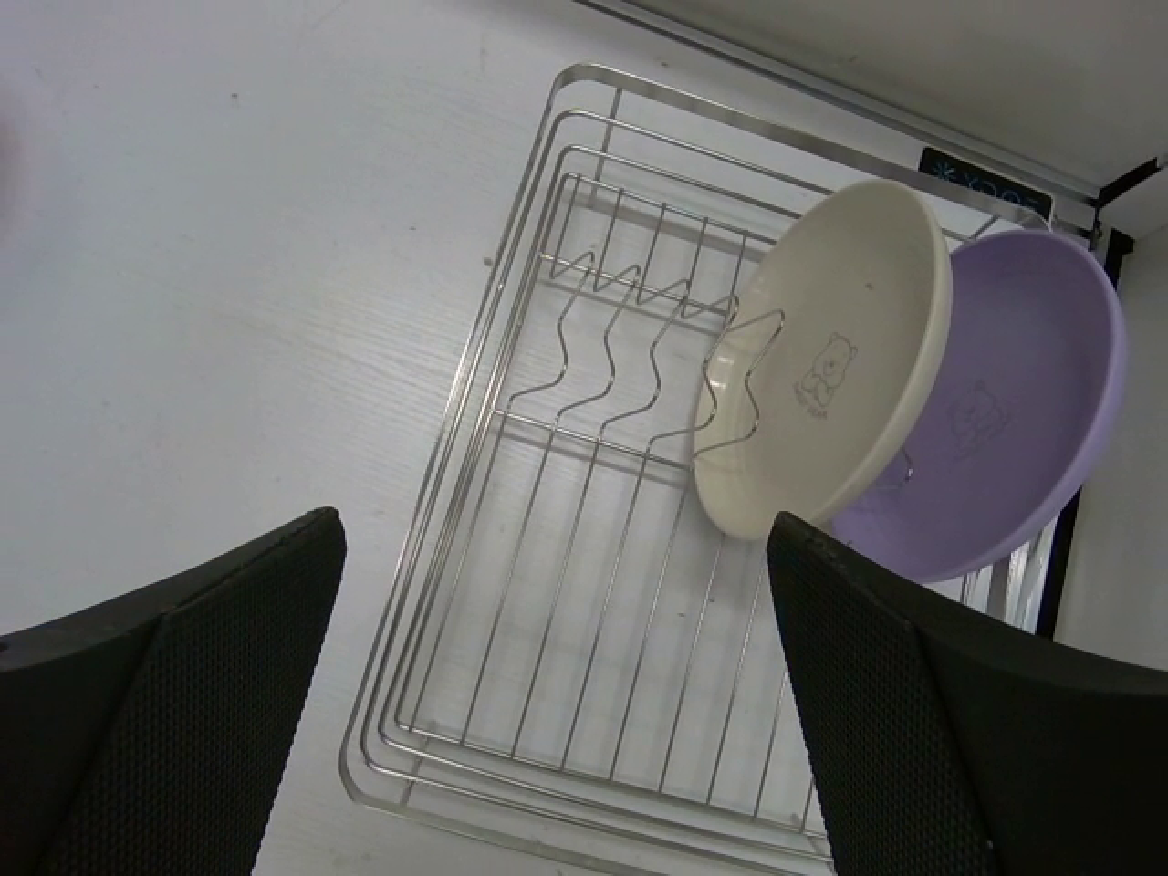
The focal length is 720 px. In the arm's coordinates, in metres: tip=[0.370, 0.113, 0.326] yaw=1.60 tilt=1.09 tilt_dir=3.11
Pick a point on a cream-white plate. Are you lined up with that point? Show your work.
Cream-white plate: at (833, 376)
Spot straight below the gripper: (521, 573)
Offset right in the picture ≈ 0.161 m
Offset up in the picture ≈ 0.101 m
Picture right, in the arm's axes = (cos(yaw), sin(yaw)) = (cos(1.60), sin(1.60)) = (-0.029, 1.000)
Picture up, in the arm's axes = (-sin(yaw), cos(yaw)) = (-1.000, -0.029)
Move = offset right · picture right + offset up · picture up = 0.161 · (-0.029, 1.000) + 0.101 · (-1.000, -0.029) = (-0.106, 0.158) m
New position = tip + move = (0.370, 0.113) + (-0.106, 0.158) = (0.264, 0.271) m
Distance to move = √((-0.106)² + 0.158²) = 0.190 m
Lined up (within 0.02 m)? 0.190 ≥ 0.02, so no
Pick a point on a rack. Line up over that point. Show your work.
Rack: at (601, 621)
Spot straight below the gripper: (521, 573)
Offset right in the picture ≈ 0.051 m
Offset up in the picture ≈ -0.030 m
Picture right, in the arm's axes = (cos(yaw), sin(yaw)) = (cos(1.60), sin(1.60)) = (-0.029, 1.000)
Picture up, in the arm's axes = (-sin(yaw), cos(yaw)) = (-1.000, -0.029)
Move = offset right · picture right + offset up · picture up = 0.051 · (-0.029, 1.000) + (-0.030) · (-1.000, -0.029) = (0.029, 0.052) m
New position = tip + move = (0.370, 0.113) + (0.029, 0.052) = (0.399, 0.165) m
Distance to move = √(0.029² + 0.052²) = 0.060 m
Lined up before the move (within 0.02 m)? 0.060 ≥ 0.02, so no
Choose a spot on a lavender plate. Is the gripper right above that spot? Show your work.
Lavender plate: at (1011, 438)
Spot straight below the gripper: (521, 573)
Offset right in the picture ≈ 0.244 m
Offset up in the picture ≈ 0.065 m
Picture right, in the arm's axes = (cos(yaw), sin(yaw)) = (cos(1.60), sin(1.60)) = (-0.029, 1.000)
Picture up, in the arm's axes = (-sin(yaw), cos(yaw)) = (-1.000, -0.029)
Move = offset right · picture right + offset up · picture up = 0.244 · (-0.029, 1.000) + 0.065 · (-1.000, -0.029) = (-0.072, 0.242) m
New position = tip + move = (0.370, 0.113) + (-0.072, 0.242) = (0.298, 0.355) m
Distance to move = √((-0.072)² + 0.242²) = 0.252 m
Lined up (within 0.02 m)? 0.252 ≥ 0.02, so no
